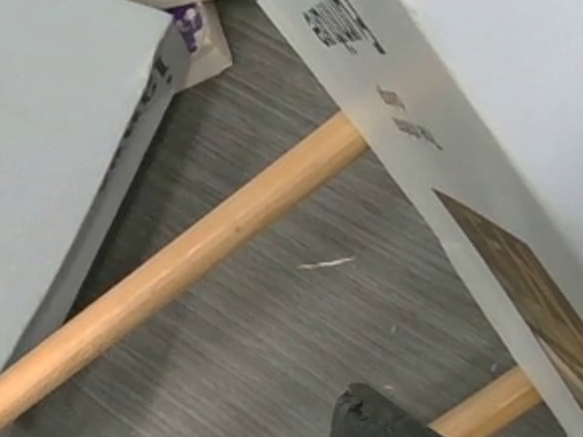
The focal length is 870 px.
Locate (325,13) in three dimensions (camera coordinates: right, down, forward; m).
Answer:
(0.006, -0.043, 0.190)

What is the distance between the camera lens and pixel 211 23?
0.415 m

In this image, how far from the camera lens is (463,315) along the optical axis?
371 millimetres

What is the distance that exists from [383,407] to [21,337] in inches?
9.78

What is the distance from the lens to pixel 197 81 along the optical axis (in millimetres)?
430

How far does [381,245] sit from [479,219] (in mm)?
195

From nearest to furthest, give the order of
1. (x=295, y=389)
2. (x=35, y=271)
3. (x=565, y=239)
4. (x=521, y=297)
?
(x=565, y=239), (x=521, y=297), (x=35, y=271), (x=295, y=389)

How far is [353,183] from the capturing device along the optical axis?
0.399 metres

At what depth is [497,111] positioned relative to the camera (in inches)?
4.52

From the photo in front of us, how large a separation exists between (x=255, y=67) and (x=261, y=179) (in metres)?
0.166

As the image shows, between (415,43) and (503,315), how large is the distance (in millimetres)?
151

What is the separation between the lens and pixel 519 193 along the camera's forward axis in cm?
12.8

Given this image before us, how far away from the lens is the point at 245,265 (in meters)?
0.403

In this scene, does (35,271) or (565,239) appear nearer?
(565,239)

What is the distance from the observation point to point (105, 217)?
37.1 cm

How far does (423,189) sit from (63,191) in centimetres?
17.4

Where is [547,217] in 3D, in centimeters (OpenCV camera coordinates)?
(3.3, 0.0, 12.0)

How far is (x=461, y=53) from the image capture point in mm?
113

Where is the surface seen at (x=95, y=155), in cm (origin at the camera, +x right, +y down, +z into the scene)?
(-8.3, -2.7, 36.2)

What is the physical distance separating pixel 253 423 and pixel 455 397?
87 mm

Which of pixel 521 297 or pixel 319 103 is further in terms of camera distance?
pixel 319 103

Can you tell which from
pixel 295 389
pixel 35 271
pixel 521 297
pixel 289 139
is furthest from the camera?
pixel 289 139

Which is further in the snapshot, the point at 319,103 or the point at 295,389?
the point at 319,103
